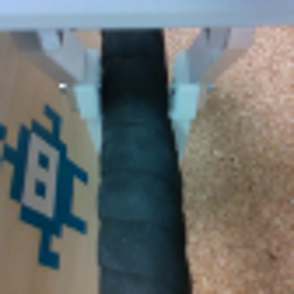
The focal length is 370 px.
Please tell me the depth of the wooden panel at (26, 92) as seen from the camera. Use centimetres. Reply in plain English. Around 20 cm.
